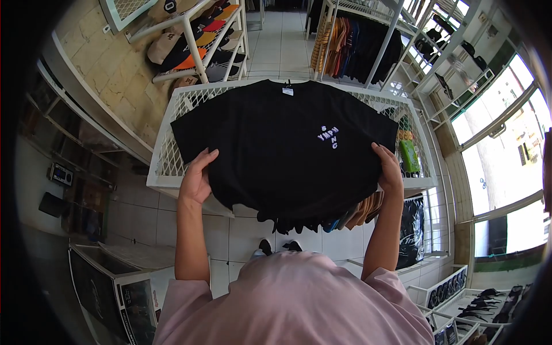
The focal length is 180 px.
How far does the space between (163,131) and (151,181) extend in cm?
17.4

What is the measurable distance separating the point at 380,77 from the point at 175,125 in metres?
2.07

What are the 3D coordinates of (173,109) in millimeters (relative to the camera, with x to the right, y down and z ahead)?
(-399, -219, 509)

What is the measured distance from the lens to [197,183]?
1.118 feet

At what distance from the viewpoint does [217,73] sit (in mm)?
898

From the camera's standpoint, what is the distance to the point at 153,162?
44.3 centimetres

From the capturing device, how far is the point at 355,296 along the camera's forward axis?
226mm

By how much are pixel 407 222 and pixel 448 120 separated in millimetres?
1969

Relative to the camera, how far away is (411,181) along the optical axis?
0.49 m

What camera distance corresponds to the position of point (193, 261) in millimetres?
315

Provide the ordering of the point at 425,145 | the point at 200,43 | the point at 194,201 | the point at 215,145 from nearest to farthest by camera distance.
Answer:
the point at 194,201
the point at 215,145
the point at 425,145
the point at 200,43

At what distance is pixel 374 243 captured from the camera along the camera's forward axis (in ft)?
1.24

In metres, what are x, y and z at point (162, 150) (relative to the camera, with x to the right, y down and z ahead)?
(-0.395, -0.068, 0.462)

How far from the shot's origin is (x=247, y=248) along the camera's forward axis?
137.9cm

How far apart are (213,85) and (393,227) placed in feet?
2.37

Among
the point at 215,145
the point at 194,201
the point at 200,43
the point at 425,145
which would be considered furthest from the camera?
the point at 200,43

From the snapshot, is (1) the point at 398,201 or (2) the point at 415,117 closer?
(1) the point at 398,201

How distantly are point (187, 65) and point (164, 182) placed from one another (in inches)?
20.04

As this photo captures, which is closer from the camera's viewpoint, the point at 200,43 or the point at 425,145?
the point at 425,145

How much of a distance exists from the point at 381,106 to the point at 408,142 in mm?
175

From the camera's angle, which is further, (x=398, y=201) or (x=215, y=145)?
(x=215, y=145)

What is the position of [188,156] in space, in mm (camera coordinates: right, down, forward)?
(-277, -41, 445)

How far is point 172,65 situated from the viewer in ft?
1.77
